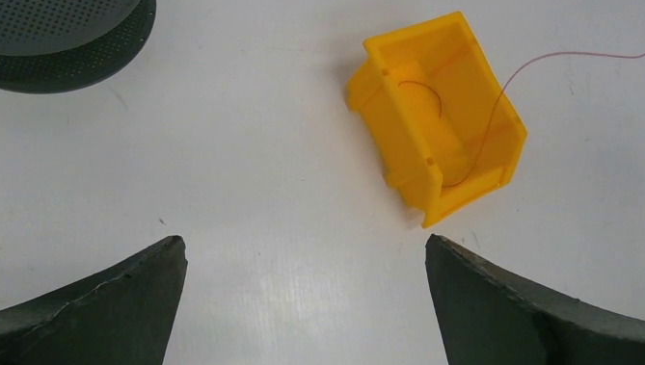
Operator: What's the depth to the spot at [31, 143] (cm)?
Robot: 34.2 cm
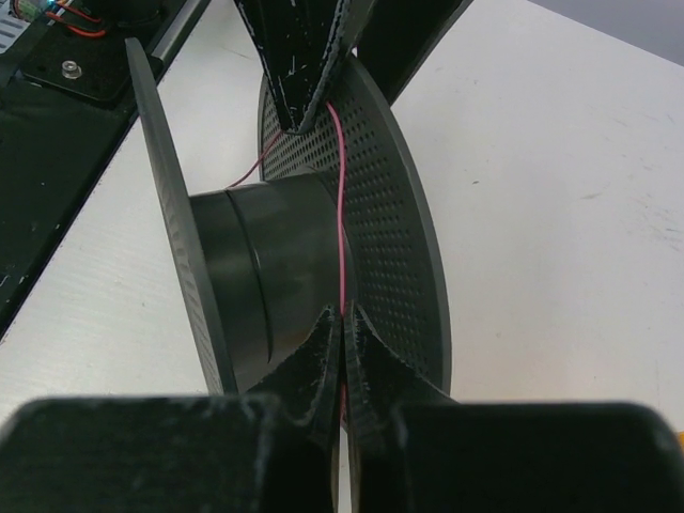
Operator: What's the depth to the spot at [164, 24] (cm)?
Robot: 38.6 cm
